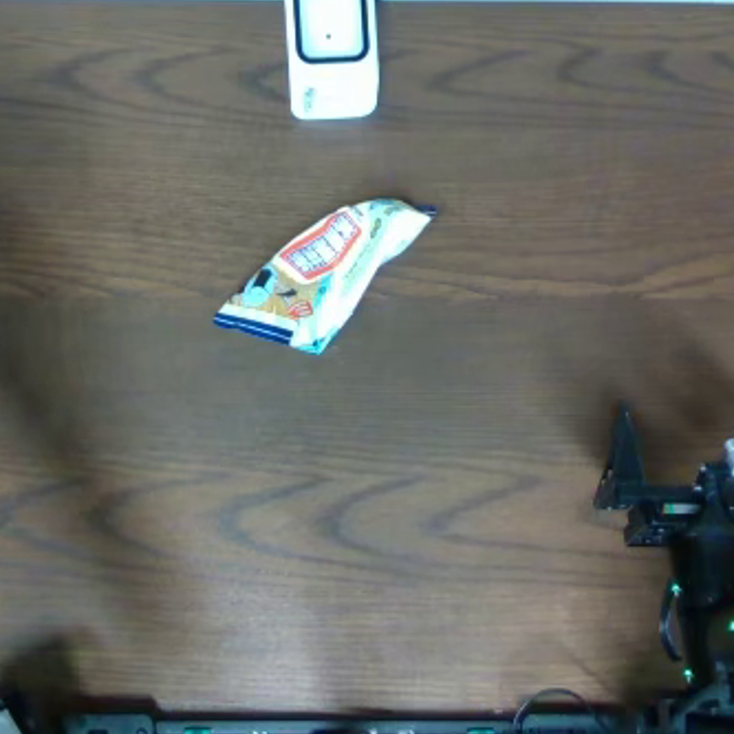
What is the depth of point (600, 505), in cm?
74.6
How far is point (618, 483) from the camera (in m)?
0.702
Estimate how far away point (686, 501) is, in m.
0.694
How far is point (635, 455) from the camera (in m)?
0.718
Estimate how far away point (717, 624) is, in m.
0.633
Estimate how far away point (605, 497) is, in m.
0.728
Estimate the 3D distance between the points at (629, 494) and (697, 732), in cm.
15.8
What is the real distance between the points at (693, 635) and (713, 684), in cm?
3.2
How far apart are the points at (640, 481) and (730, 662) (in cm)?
13.2
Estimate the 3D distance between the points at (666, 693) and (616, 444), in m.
0.179
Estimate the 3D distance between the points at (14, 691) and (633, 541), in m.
0.458
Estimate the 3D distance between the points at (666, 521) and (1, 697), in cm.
47.0
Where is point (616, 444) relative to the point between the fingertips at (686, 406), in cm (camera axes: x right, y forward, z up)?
-5.4, -0.3, -2.8
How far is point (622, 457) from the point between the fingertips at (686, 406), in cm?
8.3
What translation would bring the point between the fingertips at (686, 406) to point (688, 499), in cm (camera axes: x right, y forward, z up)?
-2.4, -6.6, -6.1
